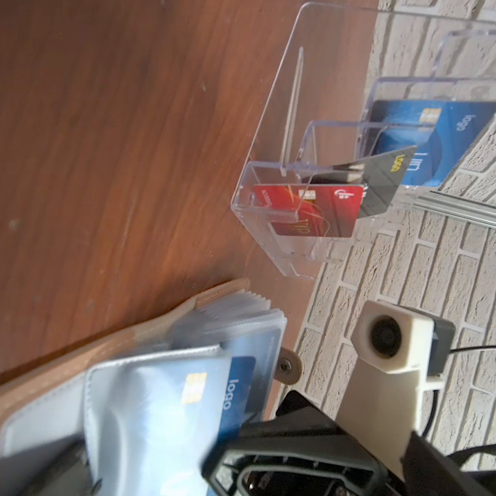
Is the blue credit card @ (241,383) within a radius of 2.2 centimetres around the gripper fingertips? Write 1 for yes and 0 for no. 0
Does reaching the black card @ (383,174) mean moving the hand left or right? Right.
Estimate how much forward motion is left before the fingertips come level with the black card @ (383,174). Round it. 11 centimetres.
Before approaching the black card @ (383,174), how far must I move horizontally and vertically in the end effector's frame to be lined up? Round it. 7 centimetres right, then 5 centimetres up.
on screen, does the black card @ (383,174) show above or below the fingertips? Above.
